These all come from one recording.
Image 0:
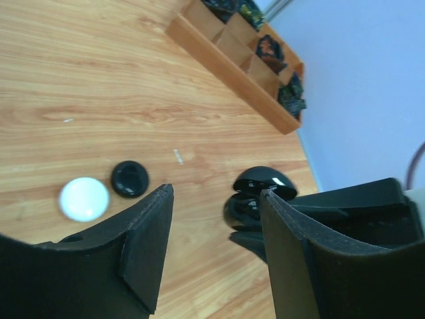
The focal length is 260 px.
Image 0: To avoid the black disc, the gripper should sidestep right.
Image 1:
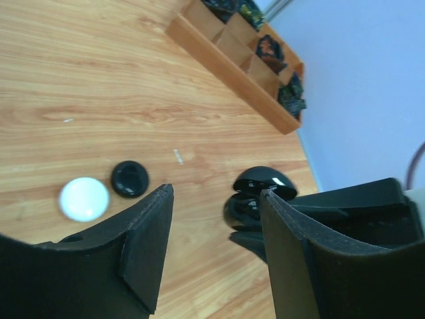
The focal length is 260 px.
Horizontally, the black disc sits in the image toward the left.
